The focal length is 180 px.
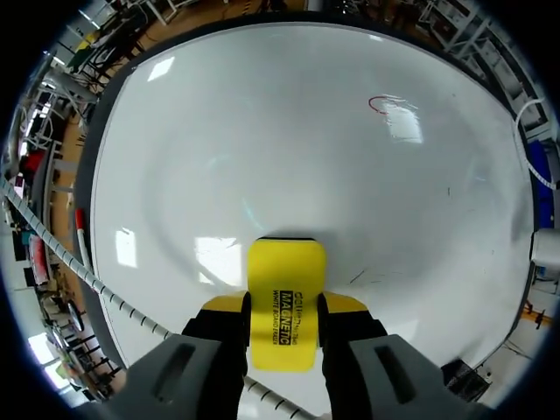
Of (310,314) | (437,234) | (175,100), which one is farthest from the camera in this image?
(175,100)

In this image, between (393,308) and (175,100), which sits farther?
(175,100)

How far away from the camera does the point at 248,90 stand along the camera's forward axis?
145 millimetres

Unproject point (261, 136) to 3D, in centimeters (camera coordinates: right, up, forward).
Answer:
(-2.0, 6.5, 14.3)

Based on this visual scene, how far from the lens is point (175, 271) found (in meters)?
0.144

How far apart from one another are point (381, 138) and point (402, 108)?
0.169ft

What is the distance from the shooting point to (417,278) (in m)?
0.129

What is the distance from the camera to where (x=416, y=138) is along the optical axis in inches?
5.27

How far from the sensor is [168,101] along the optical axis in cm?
15.2

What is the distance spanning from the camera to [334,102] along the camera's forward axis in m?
0.140

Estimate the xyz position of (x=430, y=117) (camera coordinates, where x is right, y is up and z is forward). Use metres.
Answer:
(0.158, 0.105, 0.133)

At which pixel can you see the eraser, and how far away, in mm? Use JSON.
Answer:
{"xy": [286, 272], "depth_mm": 102}

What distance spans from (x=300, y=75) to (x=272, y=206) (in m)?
0.132

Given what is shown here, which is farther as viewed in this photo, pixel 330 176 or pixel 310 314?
pixel 330 176

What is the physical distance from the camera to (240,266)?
0.140m

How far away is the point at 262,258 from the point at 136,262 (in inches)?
6.21

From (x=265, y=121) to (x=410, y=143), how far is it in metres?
0.136

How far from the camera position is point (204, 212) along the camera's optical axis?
0.143 metres
